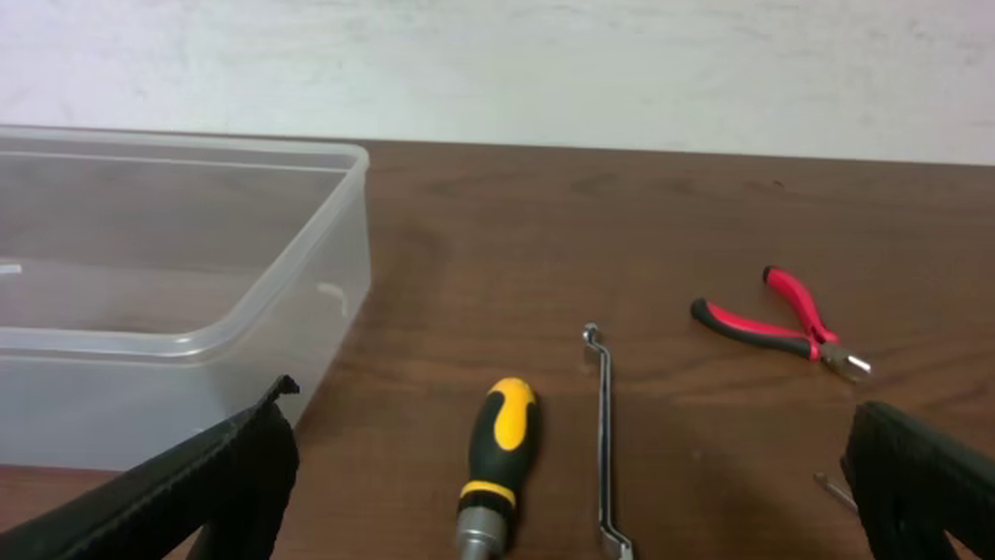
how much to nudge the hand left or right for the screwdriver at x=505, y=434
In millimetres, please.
Looks like 28 mm left.

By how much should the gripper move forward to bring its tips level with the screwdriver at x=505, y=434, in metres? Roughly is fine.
0.13 m along the approach axis.

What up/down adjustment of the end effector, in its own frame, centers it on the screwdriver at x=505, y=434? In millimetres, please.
Move 118 mm down.

